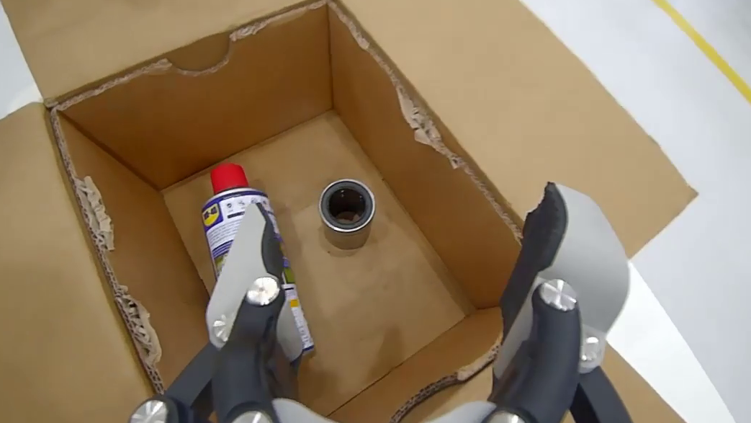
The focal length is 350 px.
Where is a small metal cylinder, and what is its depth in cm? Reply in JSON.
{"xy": [346, 203], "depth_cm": 35.6}
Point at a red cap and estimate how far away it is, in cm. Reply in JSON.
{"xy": [228, 174], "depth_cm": 33.6}
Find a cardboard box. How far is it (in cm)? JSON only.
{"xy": [183, 39], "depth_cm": 25.9}
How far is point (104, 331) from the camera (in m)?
0.183
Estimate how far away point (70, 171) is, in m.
0.218
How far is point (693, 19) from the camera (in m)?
1.673
